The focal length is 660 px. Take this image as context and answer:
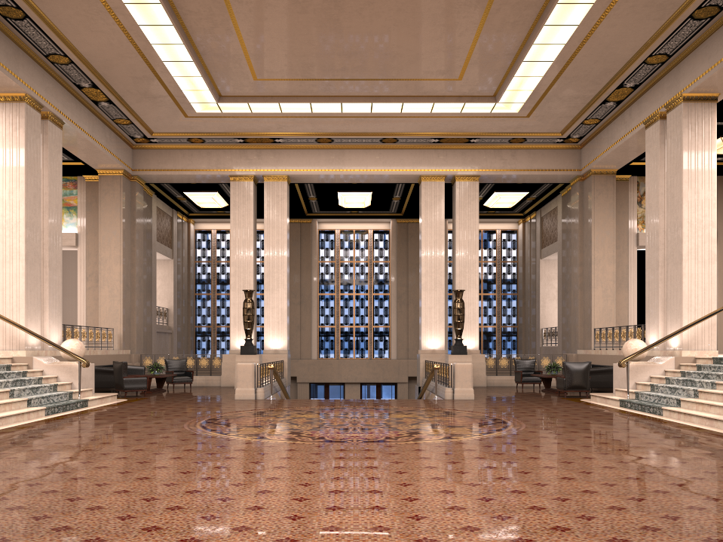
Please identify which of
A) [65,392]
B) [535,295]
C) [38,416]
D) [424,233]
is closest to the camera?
[38,416]

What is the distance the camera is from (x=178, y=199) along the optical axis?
79.7ft

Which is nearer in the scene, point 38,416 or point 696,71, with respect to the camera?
point 38,416

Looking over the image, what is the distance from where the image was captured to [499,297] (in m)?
27.5

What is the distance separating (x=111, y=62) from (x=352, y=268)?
14381 mm

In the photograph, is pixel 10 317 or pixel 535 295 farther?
pixel 535 295

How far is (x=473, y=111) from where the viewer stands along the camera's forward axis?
17980mm

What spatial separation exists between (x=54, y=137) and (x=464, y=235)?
37.3 feet

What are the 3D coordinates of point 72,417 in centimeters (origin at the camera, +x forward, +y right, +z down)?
(1060, -472, 239)

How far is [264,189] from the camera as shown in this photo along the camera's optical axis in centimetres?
2046

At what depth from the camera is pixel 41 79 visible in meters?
14.6

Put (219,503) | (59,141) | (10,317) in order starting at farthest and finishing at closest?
(59,141) > (10,317) > (219,503)

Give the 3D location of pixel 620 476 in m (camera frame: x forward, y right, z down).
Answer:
(5.74, 2.30, 1.82)

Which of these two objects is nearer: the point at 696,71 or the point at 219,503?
the point at 219,503

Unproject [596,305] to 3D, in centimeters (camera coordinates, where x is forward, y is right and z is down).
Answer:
(1944, 685, 102)

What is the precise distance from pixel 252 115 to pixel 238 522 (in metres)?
15.3

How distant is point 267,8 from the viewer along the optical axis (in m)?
12.9

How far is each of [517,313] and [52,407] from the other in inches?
793

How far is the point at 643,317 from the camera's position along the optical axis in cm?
2756

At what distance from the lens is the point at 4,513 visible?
14.4 feet

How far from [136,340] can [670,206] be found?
1484 centimetres

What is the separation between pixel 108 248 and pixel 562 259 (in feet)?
47.1

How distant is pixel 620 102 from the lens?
56.3 ft
